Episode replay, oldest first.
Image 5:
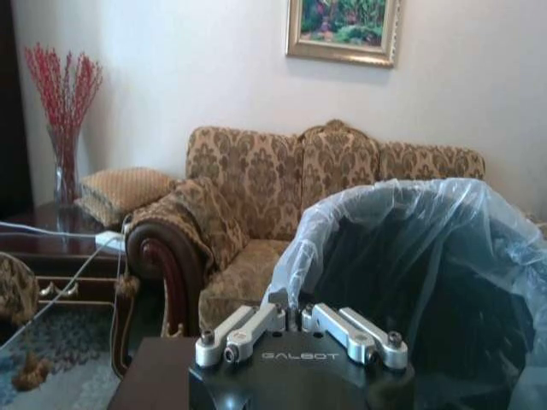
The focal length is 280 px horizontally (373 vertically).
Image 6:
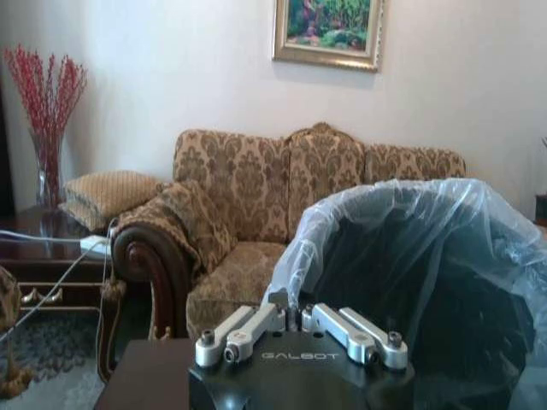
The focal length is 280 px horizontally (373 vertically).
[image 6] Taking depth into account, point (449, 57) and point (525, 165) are 3.5 feet apart.
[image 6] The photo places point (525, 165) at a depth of 8.0 feet.
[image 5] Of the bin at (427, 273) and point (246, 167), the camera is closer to the bin at (427, 273).
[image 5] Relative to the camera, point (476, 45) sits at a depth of 7.1 feet.
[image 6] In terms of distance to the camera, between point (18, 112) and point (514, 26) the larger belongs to point (514, 26).
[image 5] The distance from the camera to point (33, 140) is 6.5 feet.
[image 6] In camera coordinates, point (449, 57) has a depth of 7.4 feet.
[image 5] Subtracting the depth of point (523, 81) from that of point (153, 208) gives -3.0 feet.
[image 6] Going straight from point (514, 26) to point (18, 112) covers 12.5 feet.
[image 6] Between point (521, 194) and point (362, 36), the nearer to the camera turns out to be point (362, 36).
